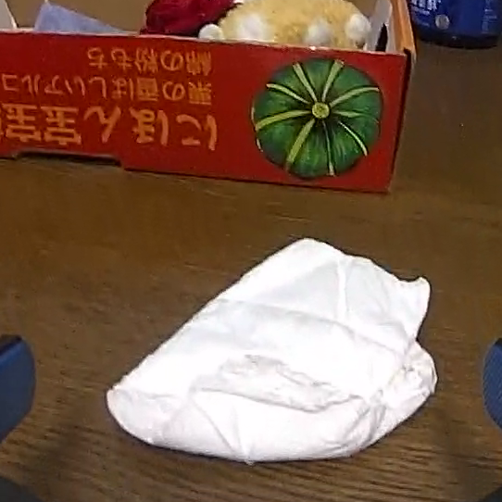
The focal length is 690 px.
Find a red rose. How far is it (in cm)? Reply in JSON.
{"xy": [179, 11], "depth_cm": 34.7}
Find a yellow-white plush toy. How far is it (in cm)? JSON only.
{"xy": [267, 15], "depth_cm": 32.9}
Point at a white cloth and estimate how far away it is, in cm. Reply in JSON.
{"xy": [303, 362], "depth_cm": 19.9}
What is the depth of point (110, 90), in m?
0.312
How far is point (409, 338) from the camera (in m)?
0.219
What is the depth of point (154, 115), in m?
0.316
